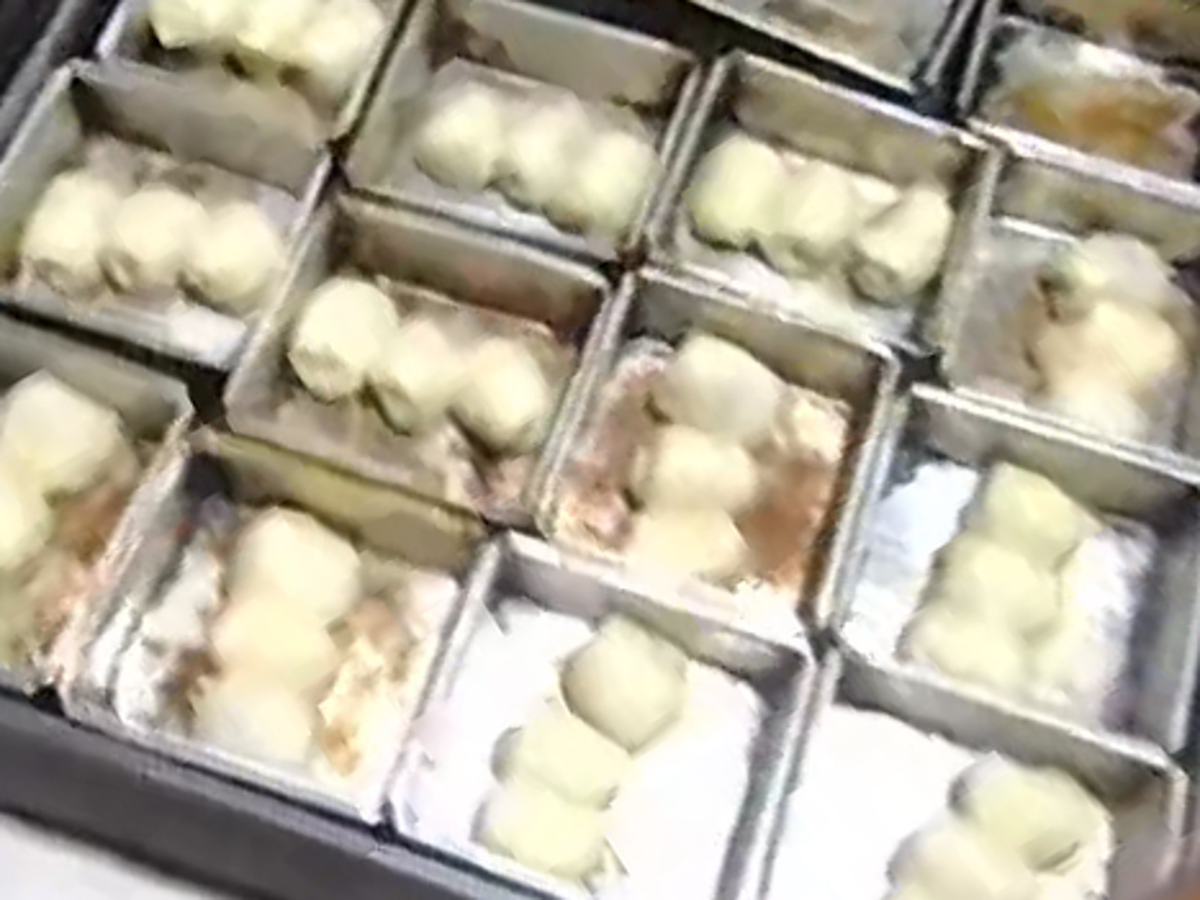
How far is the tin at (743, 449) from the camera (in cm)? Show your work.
Edge pixels: (762, 306), (655, 585)
Actual span ≈ 10.2 cm
Span in pixels = √((762 − 655)² + (585 − 306)²) = 299 px
Focal length ≈ 1600 px
Distance from the camera = focal length × actual span / span in pixels = 1600 × 10.2 / 299 = 54.6 cm
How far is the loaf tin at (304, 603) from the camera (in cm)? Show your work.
Edge pixels: (122, 570), (427, 698)
Actual span ≈ 10.7 cm
Span in pixels = √((427 − 122)² + (698 − 570)²) = 331 px
Distance from the camera = focal length × actual span / span in pixels = 1600 × 10.7 / 331 = 51.7 cm
